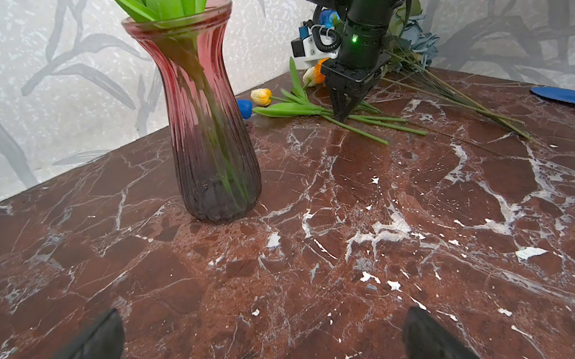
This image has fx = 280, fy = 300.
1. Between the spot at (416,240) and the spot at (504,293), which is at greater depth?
The spot at (416,240)
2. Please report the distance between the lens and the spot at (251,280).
0.286 metres
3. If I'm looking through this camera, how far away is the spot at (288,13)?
0.718 metres
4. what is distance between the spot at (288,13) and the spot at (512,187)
0.607 metres
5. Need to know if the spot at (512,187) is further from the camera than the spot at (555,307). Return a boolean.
True
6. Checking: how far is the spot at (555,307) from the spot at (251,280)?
0.252 metres
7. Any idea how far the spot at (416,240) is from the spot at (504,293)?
0.075 metres
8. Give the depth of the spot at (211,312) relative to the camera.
0.263 metres
